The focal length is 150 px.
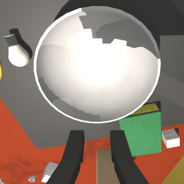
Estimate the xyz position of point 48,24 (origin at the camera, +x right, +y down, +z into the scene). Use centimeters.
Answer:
(-5.9, -9.1, 20.0)

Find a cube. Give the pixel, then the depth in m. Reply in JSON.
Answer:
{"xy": [170, 138], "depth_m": 0.283}

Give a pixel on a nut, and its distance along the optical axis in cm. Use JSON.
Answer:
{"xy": [31, 178], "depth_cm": 39.0}

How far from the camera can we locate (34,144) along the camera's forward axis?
32.9cm

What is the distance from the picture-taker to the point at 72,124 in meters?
0.296

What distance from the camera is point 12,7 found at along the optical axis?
18.9cm

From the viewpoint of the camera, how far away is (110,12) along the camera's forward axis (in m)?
0.153

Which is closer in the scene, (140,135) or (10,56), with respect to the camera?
(10,56)

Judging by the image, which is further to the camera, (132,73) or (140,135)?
(140,135)

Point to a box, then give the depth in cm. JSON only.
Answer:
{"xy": [106, 171], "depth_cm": 28.9}

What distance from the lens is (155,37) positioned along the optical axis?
0.675 ft

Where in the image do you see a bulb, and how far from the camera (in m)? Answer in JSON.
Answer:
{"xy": [16, 52], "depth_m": 0.197}

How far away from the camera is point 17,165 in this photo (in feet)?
1.227

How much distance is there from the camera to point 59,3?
0.610ft

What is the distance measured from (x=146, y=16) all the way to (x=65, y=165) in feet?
0.651

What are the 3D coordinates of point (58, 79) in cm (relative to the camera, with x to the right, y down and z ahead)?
(-5.0, -1.9, 22.0)

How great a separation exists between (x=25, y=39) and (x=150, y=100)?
22.7 centimetres

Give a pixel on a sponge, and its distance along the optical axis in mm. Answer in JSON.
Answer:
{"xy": [143, 130], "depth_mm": 265}

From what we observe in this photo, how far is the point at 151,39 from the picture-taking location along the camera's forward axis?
155 millimetres

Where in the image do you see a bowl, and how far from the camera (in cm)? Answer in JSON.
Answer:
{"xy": [97, 64], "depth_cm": 22.4}

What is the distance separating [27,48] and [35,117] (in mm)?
136

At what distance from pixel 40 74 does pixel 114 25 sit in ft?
0.366
